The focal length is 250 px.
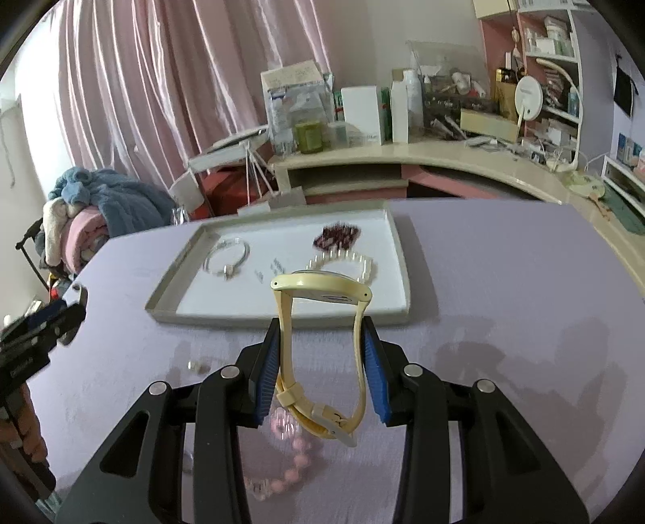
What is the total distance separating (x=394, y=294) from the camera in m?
0.24

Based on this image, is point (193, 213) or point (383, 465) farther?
point (193, 213)

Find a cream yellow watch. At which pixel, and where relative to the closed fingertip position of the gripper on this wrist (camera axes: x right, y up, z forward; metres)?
(323, 286), offset (-0.001, 0.026, -0.020)

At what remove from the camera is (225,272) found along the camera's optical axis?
304 millimetres

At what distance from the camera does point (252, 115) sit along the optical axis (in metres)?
0.85

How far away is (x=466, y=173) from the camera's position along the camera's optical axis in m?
0.56

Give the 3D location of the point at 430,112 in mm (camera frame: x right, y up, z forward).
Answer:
(393, 540, 720)

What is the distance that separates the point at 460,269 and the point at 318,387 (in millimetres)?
195

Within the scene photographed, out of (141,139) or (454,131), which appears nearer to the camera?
(454,131)

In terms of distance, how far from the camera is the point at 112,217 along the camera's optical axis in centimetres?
74.0

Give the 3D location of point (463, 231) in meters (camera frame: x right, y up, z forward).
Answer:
(0.190, 0.041, 0.294)

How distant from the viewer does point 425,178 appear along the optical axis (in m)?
0.62

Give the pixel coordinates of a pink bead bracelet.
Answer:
(298, 448)

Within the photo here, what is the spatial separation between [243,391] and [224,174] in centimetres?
87.7

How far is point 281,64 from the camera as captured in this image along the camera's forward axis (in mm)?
756

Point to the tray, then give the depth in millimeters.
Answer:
(255, 296), 269 millimeters

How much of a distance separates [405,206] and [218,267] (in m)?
0.29

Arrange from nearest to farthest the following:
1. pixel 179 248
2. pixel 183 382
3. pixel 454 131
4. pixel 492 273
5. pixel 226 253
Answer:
pixel 183 382 < pixel 492 273 < pixel 226 253 < pixel 179 248 < pixel 454 131

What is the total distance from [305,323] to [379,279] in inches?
3.71

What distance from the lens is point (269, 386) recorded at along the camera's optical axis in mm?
81
